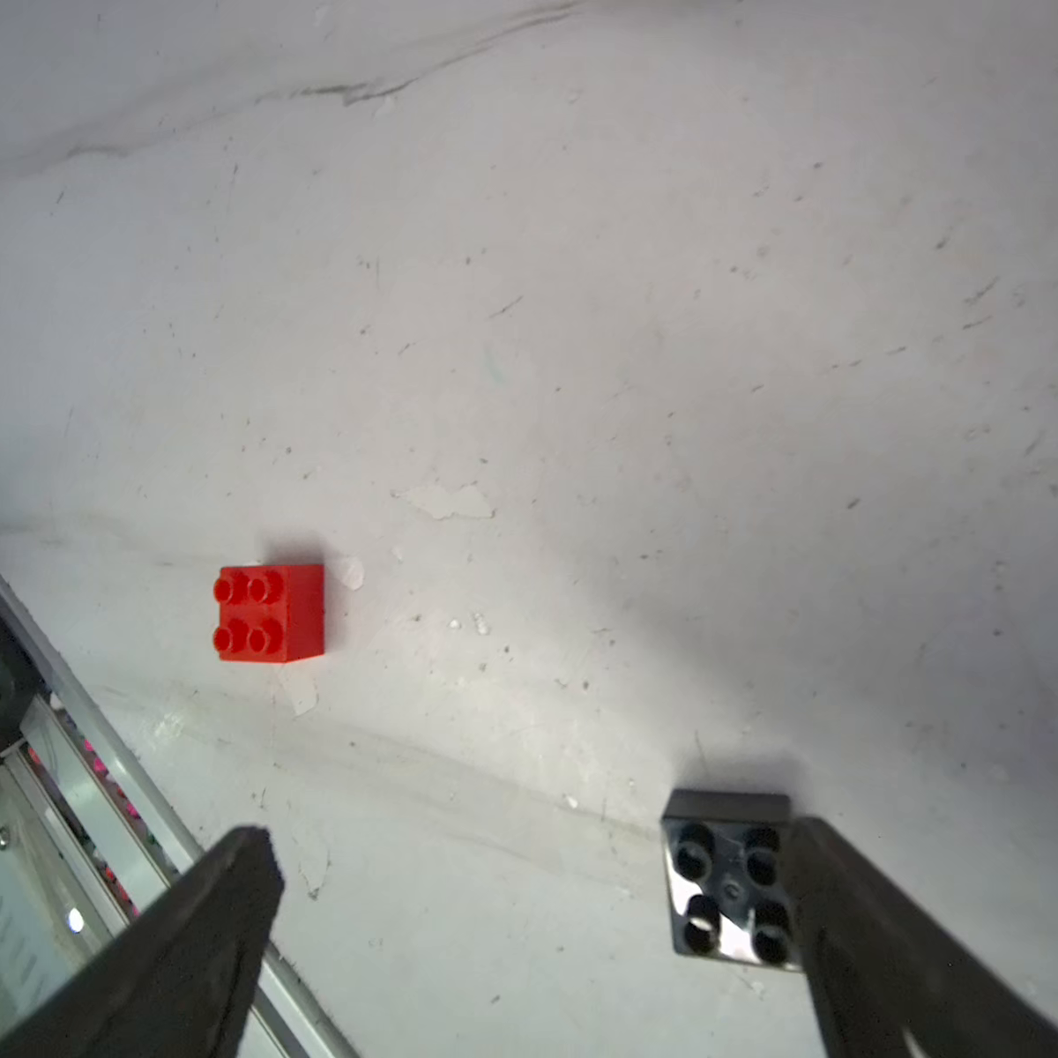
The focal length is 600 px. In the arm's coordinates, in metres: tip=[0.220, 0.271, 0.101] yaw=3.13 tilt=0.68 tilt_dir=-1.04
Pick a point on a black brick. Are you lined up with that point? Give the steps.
Black brick: pixel (730, 880)
Spot straight below the gripper: (637, 733)
Gap right in the image ≈ 0.026 m
Gap up in the image ≈ -0.026 m
Image right, in the arm's axes = (cos(yaw), sin(yaw)) = (cos(3.13), sin(3.13)) = (-1.000, 0.012)
Image up, in the arm's axes = (-sin(yaw), cos(yaw)) = (-0.012, -1.000)
Move = gap right × image right + gap up × image up = 0.026 × (-1.000, 0.012) + (-0.026) × (-0.012, -1.000) = (-0.026, 0.026) m
Goal = tip + move = (0.220, 0.271) + (-0.026, 0.026) = (0.194, 0.297) m
Length of the move = √((-0.026)² + 0.026²) = 0.037 m
Lined up (within 0.02 m)? 0.037 ≥ 0.02, so no
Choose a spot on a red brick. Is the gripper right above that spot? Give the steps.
Red brick: pixel (270, 612)
Spot straight below the gripper: (637, 733)
Gap right in the image ≈ -0.123 m
Gap up in the image ≈ 0.032 m
Image right, in the arm's axes = (cos(yaw), sin(yaw)) = (cos(3.13), sin(3.13)) = (-1.000, 0.012)
Image up, in the arm's axes = (-sin(yaw), cos(yaw)) = (-0.012, -1.000)
Move = gap right × image right + gap up × image up = -0.123 × (-1.000, 0.012) + 0.032 × (-0.012, -1.000) = (0.123, -0.033) m
Goal = tip + move = (0.220, 0.271) + (0.123, -0.033) = (0.343, 0.238) m
Length of the move = √(0.123² + (-0.033)²) = 0.127 m
Lined up (within 0.02 m)? 0.127 ≥ 0.02, so no
